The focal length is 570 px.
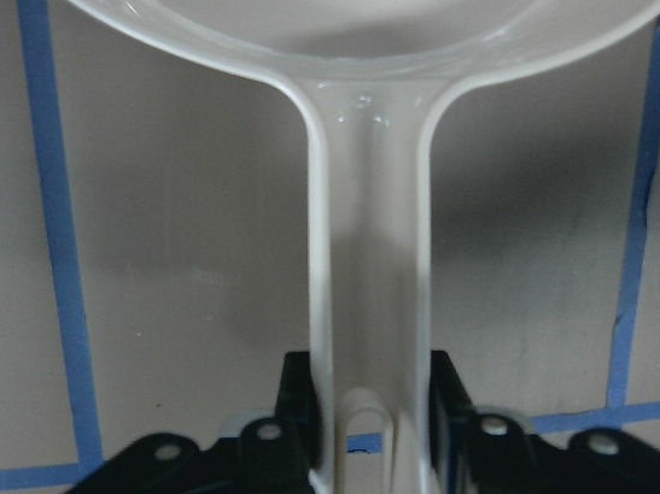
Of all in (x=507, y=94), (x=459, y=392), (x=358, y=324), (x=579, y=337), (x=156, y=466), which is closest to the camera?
(x=156, y=466)

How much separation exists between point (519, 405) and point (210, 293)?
0.489 feet

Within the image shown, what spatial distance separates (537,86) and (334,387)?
0.489ft

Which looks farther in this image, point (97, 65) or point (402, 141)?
point (97, 65)

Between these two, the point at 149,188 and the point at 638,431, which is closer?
the point at 149,188

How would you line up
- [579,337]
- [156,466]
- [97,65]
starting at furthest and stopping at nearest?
[579,337]
[97,65]
[156,466]

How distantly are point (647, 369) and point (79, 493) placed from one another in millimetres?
258

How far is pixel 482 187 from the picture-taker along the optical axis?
23.0 centimetres

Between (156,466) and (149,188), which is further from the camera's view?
(149,188)

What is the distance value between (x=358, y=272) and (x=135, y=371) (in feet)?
0.399

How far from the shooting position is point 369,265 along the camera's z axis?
152mm

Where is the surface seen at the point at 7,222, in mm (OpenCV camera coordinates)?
(-117, -9, 204)

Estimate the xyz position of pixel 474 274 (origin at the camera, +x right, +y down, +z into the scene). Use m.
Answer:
(0.061, 0.011, 0.239)

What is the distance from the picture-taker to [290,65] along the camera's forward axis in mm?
189

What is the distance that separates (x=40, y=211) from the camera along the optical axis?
0.673ft

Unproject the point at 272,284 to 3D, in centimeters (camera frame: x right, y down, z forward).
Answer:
(-2.3, 1.5, 22.6)

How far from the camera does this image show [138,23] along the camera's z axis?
0.545 ft

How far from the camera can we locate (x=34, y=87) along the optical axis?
7.66 inches

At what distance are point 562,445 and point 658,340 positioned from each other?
0.066 meters

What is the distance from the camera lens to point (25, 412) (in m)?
0.224

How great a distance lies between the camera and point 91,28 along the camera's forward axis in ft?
0.633

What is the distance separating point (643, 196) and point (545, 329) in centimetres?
7.0

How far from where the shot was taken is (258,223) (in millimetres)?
219
